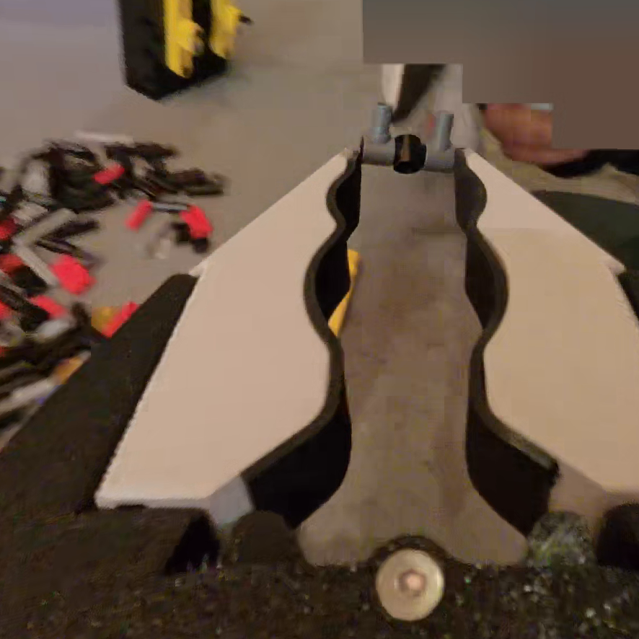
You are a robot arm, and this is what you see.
If I drew a straight line from the black pin at [405, 157] to the small grey connector at [381, 121], how long would it be in mm?
about 11 mm
Could you estimate how far the small grey connector at [381, 121] is from the camera in mm?
about 140 mm
Is the black pin at [405, 157] nearer than 60 mm to the camera or not? (Y/N)
N
